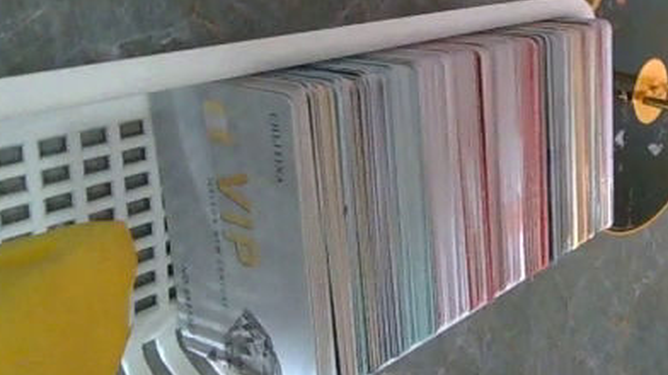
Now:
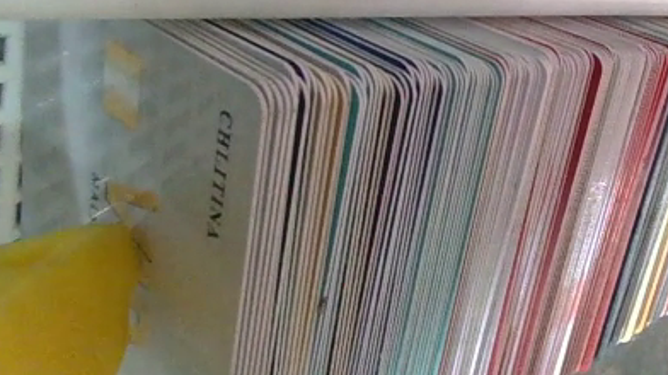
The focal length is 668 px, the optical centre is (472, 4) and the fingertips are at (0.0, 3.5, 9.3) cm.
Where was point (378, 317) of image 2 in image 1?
[381, 222]
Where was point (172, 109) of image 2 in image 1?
[245, 123]
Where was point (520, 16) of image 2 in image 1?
[430, 39]
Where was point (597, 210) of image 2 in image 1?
[512, 150]
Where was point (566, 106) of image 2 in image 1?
[465, 84]
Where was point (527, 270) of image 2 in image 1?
[473, 192]
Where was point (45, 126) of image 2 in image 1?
[175, 164]
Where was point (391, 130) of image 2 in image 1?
[359, 109]
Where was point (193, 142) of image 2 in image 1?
[259, 136]
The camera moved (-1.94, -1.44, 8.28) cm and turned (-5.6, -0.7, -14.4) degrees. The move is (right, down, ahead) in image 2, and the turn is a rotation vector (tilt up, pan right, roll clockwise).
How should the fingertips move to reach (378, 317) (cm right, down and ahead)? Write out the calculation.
Match in image 1: (381, 222)
Lens distortion: small
Without the rotation = (381, 222) rotated by (5.6, 0.7, 14.4) degrees = (349, 125)
Parallax in y = 125 − 317 = -192 px
Pixels from centre = 125 − 4 = 121 px
Depth = (focal length × move down − pixels from centre × move ahead) / parallax = (668 × (-1.44) − 121 × 8.28) / (-192) = (-961.92 − 1001.88) / (-192) = -1963.8 / (-192) = 10.2 cm
Right of the camera = (x − centre x) × depth / focal length = (378 − 472) × 10.2 / 668 = -1.4 cm
Down from the camera = (y − centre y) × depth / focal length = (317 − 4) × 10.2 / 668 = 4.8 cm
Offset = (right, down, depth) − fingertips = (-1.4, 4.8, 10.2) − (0.0, 3.5, 9.3) = (-1.4, 1.3, 0.9) cm
If I closed now, would that point be between the fingertips? maybe
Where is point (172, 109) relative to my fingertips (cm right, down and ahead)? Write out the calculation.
Match in image 1: (245, 123)
Lens distortion: small
Without the rotation = (245, 123) rotated by (5.6, 0.7, 14.4) degrees = (242, -1)
Parallax in y = -1 − 109 = -110 px
Pixels from centre = -1 − 4 = -5 px
Depth = (focal length × move down − pixels from centre × move ahead) / parallax = (668 × (-1.44) − (-5) × 8.28) / (-110) = (-961.92 − (-41.4)) / (-110) = -920.52 / (-110) = 8.4 cm
Right of the camera = (x − centre x) × depth / focal length = (172 − 472) × 8.4 / 668 = -3.8 cm
Down from the camera = (y − centre y) × depth / focal length = (109 − 4) × 8.4 / 668 = 1.3 cm
Offset = (right, down, depth) − fingertips = (-3.8, 1.3, 8.4) − (0.0, 3.5, 9.3) = (-3.8, -2.2, -0.9) cm
If I closed now, would that point be between the fingertips? no
